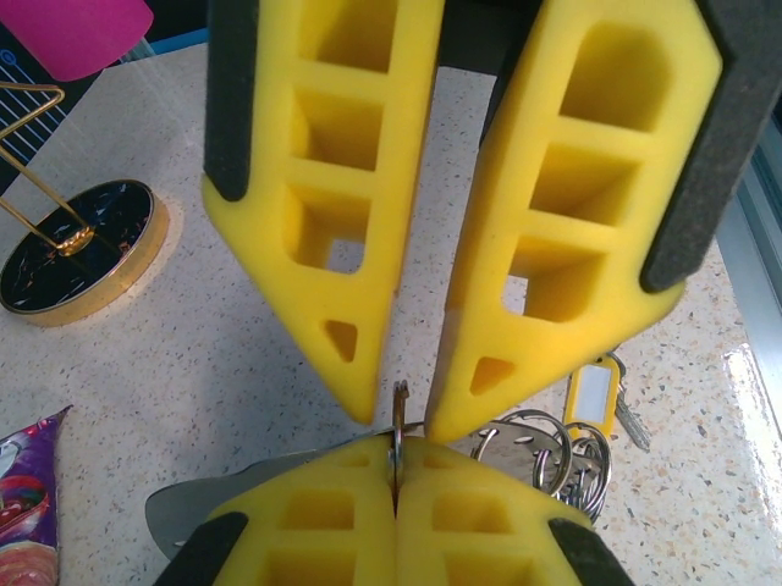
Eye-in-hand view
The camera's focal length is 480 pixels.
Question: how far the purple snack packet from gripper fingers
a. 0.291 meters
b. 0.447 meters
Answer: a

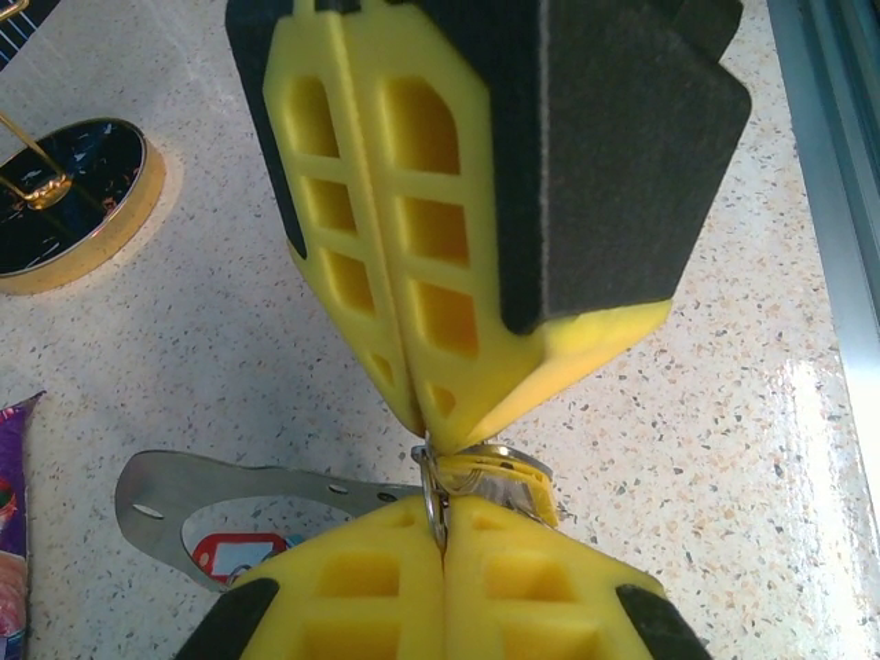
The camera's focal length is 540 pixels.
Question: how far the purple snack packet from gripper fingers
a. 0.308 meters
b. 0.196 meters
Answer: a

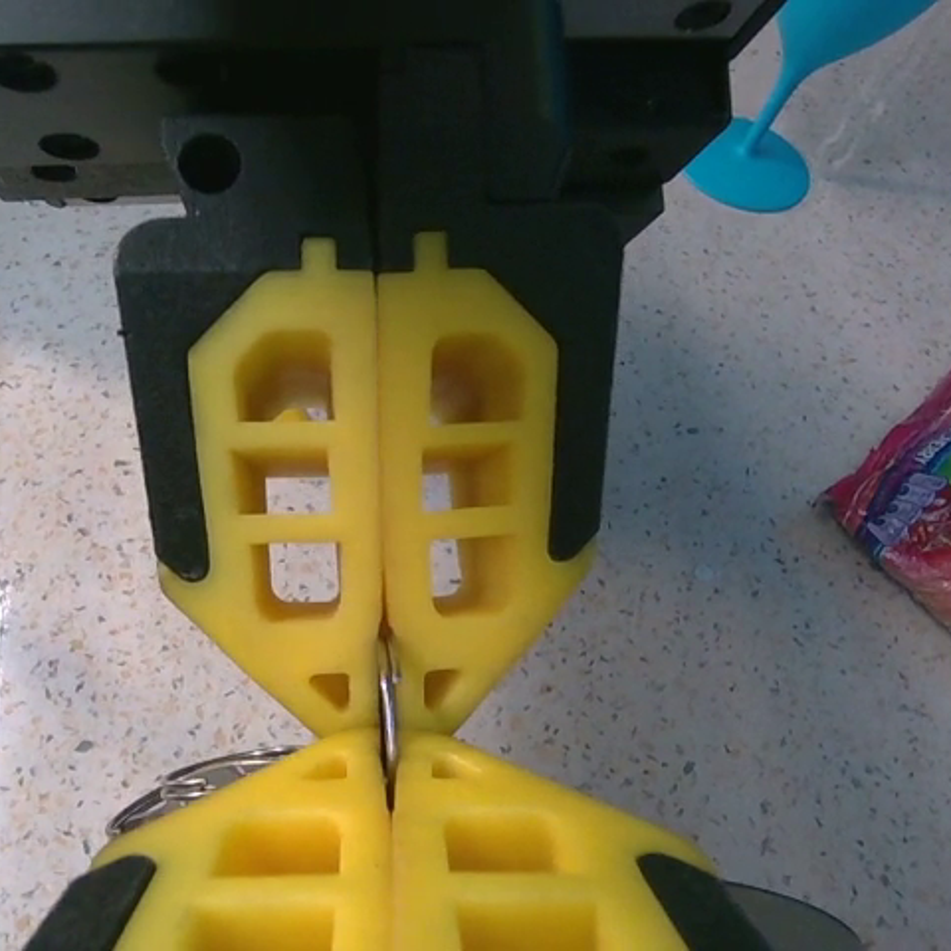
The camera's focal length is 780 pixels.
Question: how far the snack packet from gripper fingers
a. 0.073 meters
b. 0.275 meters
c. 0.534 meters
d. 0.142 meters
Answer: b

